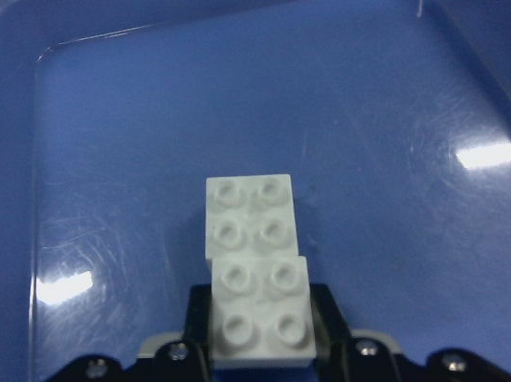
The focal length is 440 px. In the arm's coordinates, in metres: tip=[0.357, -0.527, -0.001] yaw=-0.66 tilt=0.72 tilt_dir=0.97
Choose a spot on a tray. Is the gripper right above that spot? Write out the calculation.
Tray: pixel (351, 57)
Spot straight below the gripper: (260, 315)
Error right in the picture ≈ 0.053 m
Error up in the picture ≈ 0.122 m
Picture right, in the arm's axes = (cos(yaw), sin(yaw)) = (cos(-0.66), sin(-0.66)) = (0.790, -0.613)
Picture up, in the arm's axes = (-sin(yaw), cos(yaw)) = (0.613, 0.790)
Move = error right × picture right + error up × picture up = 0.053 × (0.790, -0.613) + 0.122 × (0.613, 0.790) = (0.117, 0.064) m
Target = tip + move = (0.357, -0.527) + (0.117, 0.064) = (0.474, -0.463) m
Length of the move = √(0.117² + 0.064²) = 0.133 m
Lined up (within 0.02 m)? 0.133 ≥ 0.02, so no
